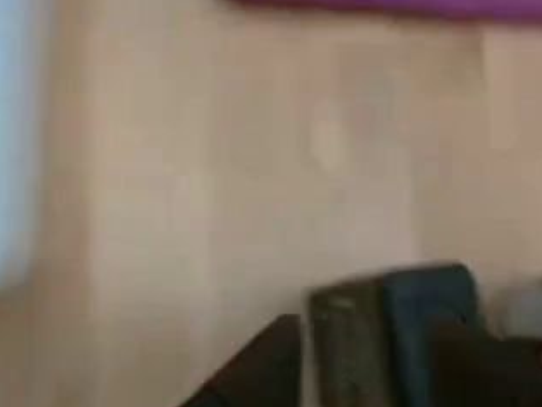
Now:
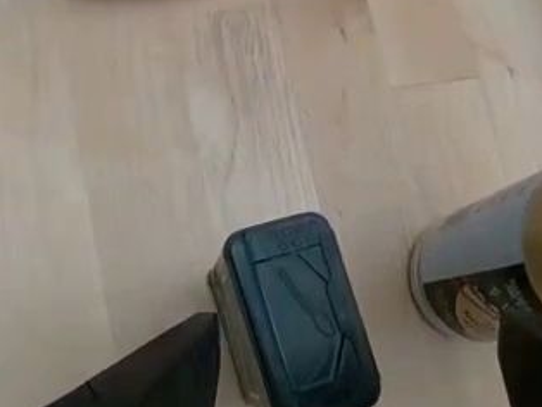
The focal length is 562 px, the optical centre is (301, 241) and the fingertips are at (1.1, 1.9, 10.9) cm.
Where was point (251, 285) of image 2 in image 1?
[401, 324]
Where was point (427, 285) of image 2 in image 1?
[512, 338]
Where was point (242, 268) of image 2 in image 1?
[397, 308]
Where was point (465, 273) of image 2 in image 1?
out of view
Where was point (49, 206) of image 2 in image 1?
[173, 203]
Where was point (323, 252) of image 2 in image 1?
[466, 301]
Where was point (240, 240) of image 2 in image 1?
[398, 281]
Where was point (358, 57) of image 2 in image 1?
[469, 112]
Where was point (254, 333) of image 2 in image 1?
[393, 369]
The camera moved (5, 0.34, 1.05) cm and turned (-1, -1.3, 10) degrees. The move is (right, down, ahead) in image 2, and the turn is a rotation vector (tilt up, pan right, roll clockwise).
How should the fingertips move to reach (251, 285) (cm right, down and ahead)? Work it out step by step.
In image 1: (401, 324)
Lens distortion: small
Without the rotation = (401, 324) rotated by (1, 1.3, -10) degrees = (426, 295)
Shift in x = 426 - 251 = 175 px
Pixels from centre = 426 - 301 = 125 px
Depth = (focal length · move right - pixels from centre · move ahead) / shift = (562 · 5 - 125 · 1.05) / 175 = (2810 - 131.25) / 175 = 2678.75 / 175 = 15.3 cm
Right of the camera = (x - centre x) · depth / focal length = (251 - 301) · 15.3 / 562 = -1.4 cm
Down from the camera = (y - centre y) · depth / focal length = (285 - 241) · 15.3 / 562 = 1.2 cm
From the fingertips = (right, down, depth) - fingertips = (-1.4, 1.2, 15.3) - (1.1, 1.9, 10.9) = (-2.5, -0.7, 4.4) cm
Would the fingertips close on that exact spot? no
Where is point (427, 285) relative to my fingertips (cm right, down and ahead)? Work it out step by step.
In image 1: (512, 338)
Lens distortion: small
Without the rotation = (512, 338) rotated by (1, 1.3, -10) degrees = (539, 289)
Shift in x = 539 - 427 = 112 px
Pixels from centre = 539 - 301 = 238 px
Depth = (focal length · move right - pixels from centre · move ahead) / shift = (562 · 5 - 238 · 1.05) / 112 = (2810 - 249.9) / 112 = 2560.1 / 112 = 22.9 cm
Right of the camera = (x - centre x) · depth / focal length = (427 - 301) · 22.9 / 562 = 5.1 cm
Down from the camera = (y - centre y) · depth / focal length = (285 - 241) · 22.9 / 562 = 1.8 cm
From the fingertips = (right, down, depth) - fingertips = (5.1, 1.8, 22.9) - (1.1, 1.9, 10.9) = (4.0, -0.1, 12.0) cm
Would the fingertips close on that exact spot? no
